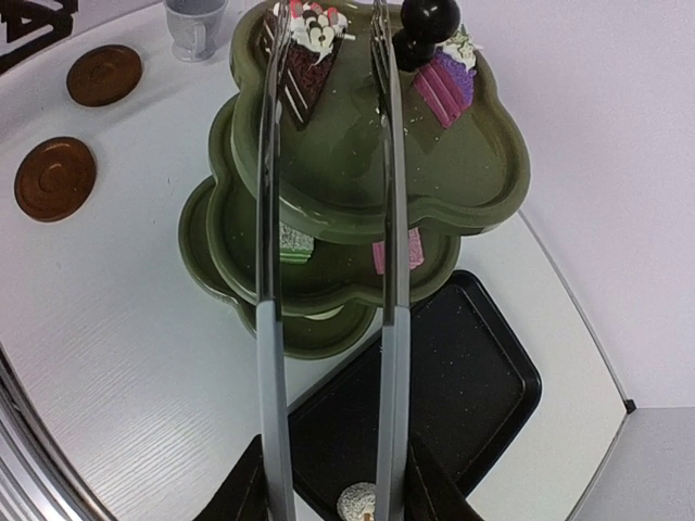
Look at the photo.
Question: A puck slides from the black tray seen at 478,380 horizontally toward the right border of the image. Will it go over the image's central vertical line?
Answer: no

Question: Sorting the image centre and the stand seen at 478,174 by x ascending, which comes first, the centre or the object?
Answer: the centre

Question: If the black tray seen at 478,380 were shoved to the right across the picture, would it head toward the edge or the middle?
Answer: the edge

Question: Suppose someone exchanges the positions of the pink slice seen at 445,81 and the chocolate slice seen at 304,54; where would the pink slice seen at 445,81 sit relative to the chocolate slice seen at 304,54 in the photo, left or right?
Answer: left

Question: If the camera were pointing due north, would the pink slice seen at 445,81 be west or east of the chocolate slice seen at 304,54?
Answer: east

